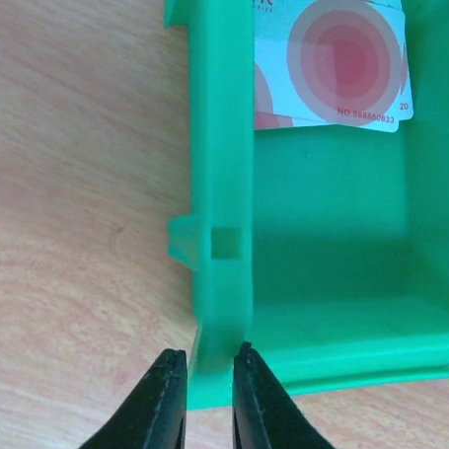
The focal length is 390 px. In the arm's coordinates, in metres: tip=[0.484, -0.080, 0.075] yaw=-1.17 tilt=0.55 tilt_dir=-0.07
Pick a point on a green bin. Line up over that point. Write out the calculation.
Green bin: at (358, 252)
Spot straight below the gripper: (209, 370)
Offset right in the image: about 0.085 m
Offset up in the image: about 0.028 m
Image right, in the arm's axes = (cos(yaw), sin(yaw)) = (cos(-1.17), sin(-1.17)) = (0.390, -0.921)
Image up, in the arm's axes = (-sin(yaw), cos(yaw)) = (0.921, 0.390)
Move = offset right * image right + offset up * image up = 0.085 * (0.390, -0.921) + 0.028 * (0.921, 0.390) = (0.059, -0.067) m
New position = tip + move = (0.484, -0.080) + (0.059, -0.067) = (0.543, -0.147) m
Distance to move = sqrt(0.059^2 + (-0.067)^2) = 0.089 m
Lined up before moving (within 0.02 m)? 0.089 >= 0.02, so no
